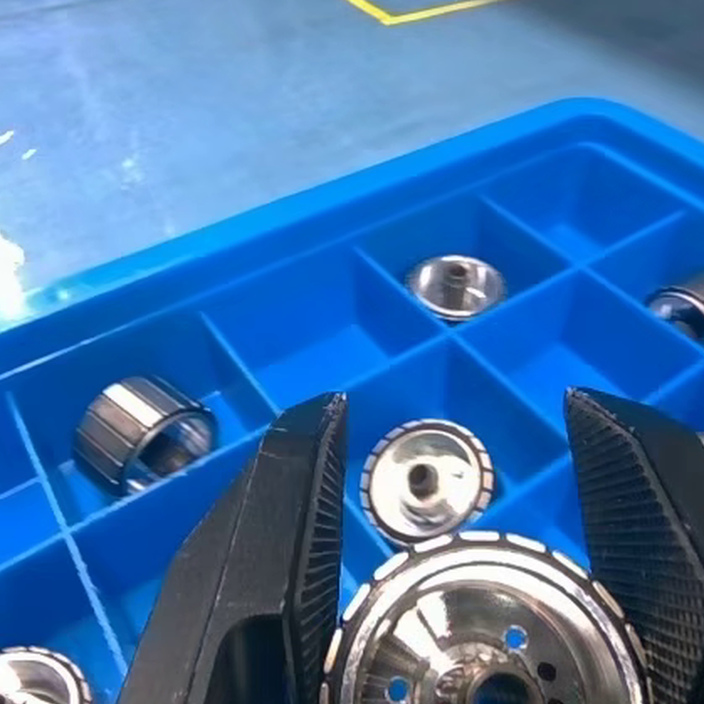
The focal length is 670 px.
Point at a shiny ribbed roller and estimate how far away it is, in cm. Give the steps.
Position in the image: (483, 649)
Endpoints: (338, 635), (635, 635)
Apparent span = 635 − 338 = 297 px
Actual span ≈ 3.2 cm
Distance = focal length × actual span ÷ apparent span = 670 × 3.2 ÷ 297 = 7.2 cm
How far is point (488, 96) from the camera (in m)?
0.41
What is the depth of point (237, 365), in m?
0.19
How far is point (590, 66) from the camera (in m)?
0.45
